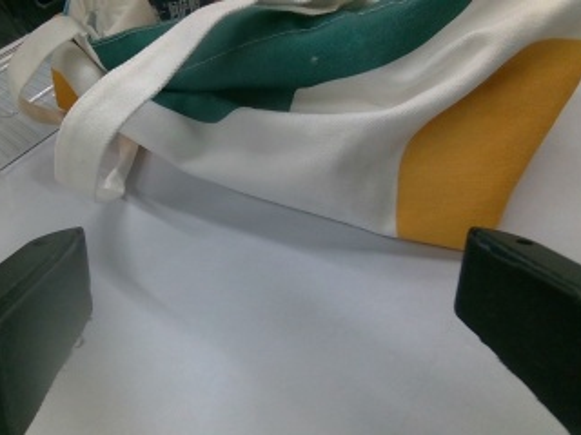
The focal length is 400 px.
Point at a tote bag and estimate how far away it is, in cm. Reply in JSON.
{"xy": [365, 111], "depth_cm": 16.1}
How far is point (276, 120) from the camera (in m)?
0.176
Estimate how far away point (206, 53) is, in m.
0.182
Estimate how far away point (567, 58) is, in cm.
16.4
